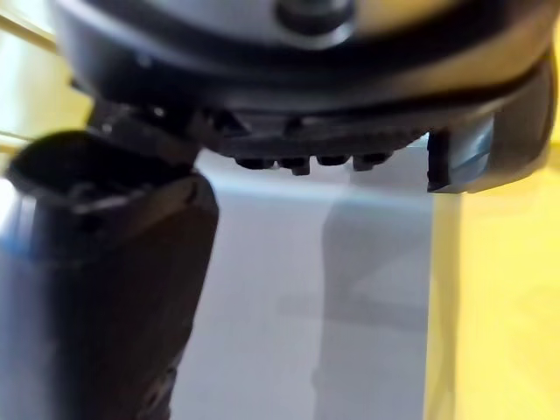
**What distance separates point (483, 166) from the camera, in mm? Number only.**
87

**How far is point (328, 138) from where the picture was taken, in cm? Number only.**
6.5

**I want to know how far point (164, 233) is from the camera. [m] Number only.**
0.052

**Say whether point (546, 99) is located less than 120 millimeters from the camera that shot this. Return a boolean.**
True

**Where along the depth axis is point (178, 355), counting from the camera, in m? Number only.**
0.070

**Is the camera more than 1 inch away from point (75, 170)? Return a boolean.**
True

